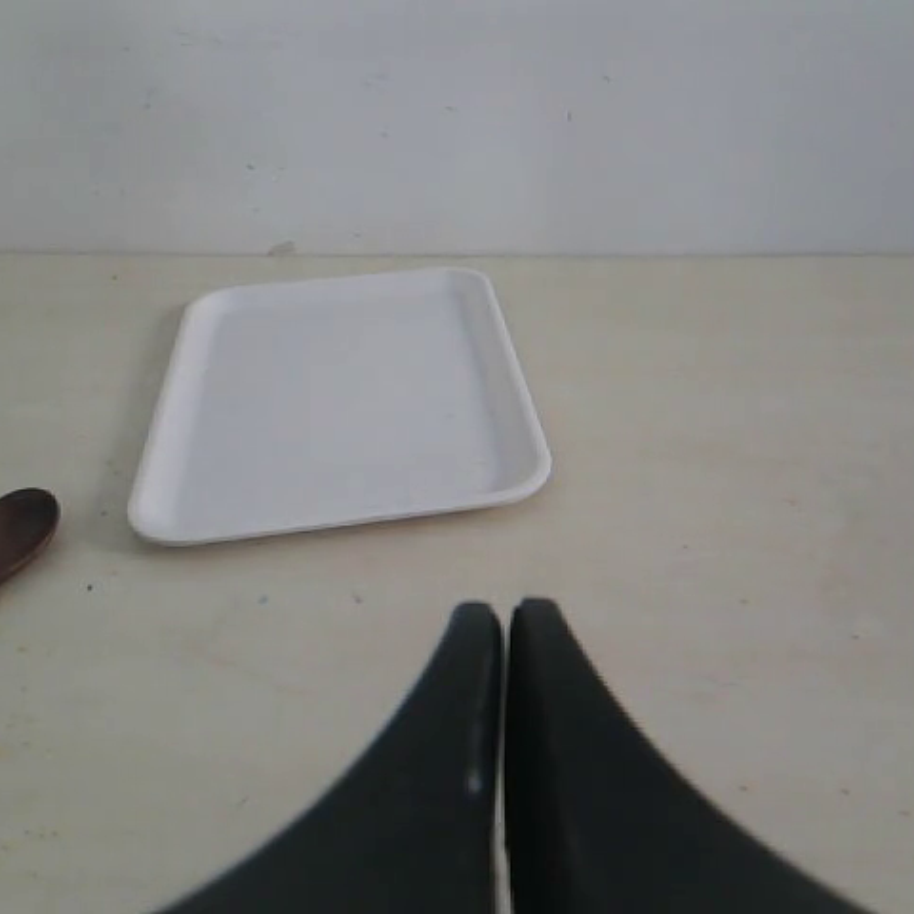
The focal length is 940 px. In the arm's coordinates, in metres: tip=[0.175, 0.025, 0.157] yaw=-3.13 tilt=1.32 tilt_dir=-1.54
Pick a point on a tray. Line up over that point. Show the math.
Tray: at (347, 400)
Spot straight below the gripper: below the image
Error right in the image ≈ -0.099 m
Error up in the image ≈ 0.353 m
Image right, in the arm's axes = (cos(yaw), sin(yaw)) = (cos(-3.13), sin(-3.13)) = (-1.000, -0.012)
Image up, in the arm's axes = (-sin(yaw), cos(yaw)) = (0.012, -1.000)
Move = error right · image right + error up · image up = -0.099 · (-1.000, -0.012) + 0.353 · (0.012, -1.000) = (0.103, -0.352) m
New position = tip + move = (0.175, 0.025) + (0.103, -0.352) = (0.278, -0.327) m
Length of the move = √(0.103² + (-0.352)²) = 0.367 m
Lined up to begin with (within 0.02 m)? 0.367 ≥ 0.02, so no
